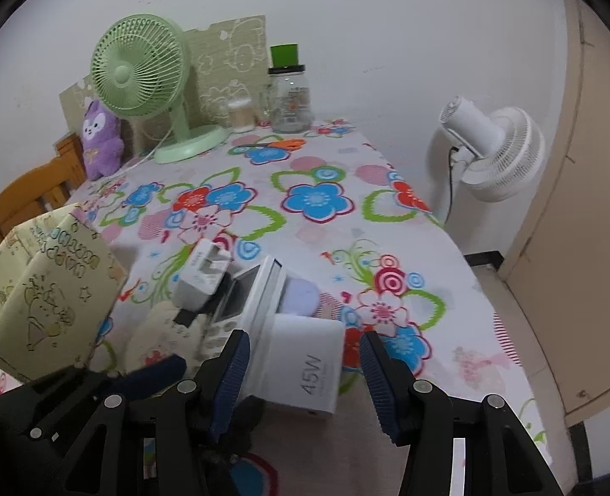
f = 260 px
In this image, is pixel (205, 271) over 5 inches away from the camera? yes
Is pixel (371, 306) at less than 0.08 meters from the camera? no
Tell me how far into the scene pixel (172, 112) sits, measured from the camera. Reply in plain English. From the viewpoint of this photo, pixel (172, 112) is 43.4 centimeters away.
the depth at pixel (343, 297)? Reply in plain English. The depth of pixel (343, 297) is 19.2 centimeters.
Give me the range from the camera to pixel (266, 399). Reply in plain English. Pixel (266, 399) is at a depth of 11.8 centimeters.
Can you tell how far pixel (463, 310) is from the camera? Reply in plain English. Pixel (463, 310) is at a depth of 17.3 centimeters.
